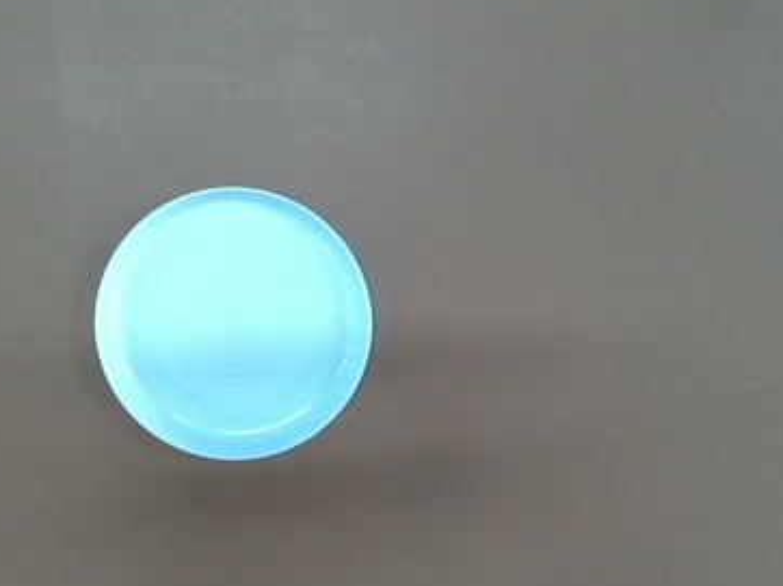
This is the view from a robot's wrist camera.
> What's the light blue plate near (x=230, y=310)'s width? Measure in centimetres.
approximately 18.4 cm
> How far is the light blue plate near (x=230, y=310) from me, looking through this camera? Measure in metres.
approximately 0.571 m
